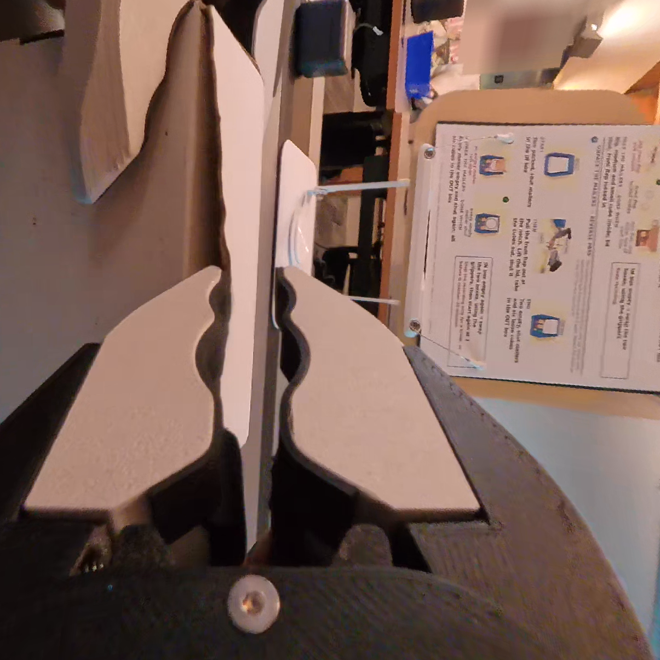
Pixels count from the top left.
Input: What's the range from the camera to pixel (529,530)?
Output: 0.070 m.
Input: How far does pixel (267,45) sit from pixel (653,333)?
Output: 0.541 m.
Input: How far off is pixel (554,449) from whoever took this picture?
Output: 4.713 m.
Input: closest to cam between pixel (90,451) and pixel (409,16)?
Output: Pixel (90,451).
Input: Camera distance of pixel (643,47)?
Output: 4.676 m.
Input: Camera distance of pixel (653,333)?
Output: 0.553 m.
Input: Depth of pixel (267,45) from the viewer?
Output: 0.170 m.
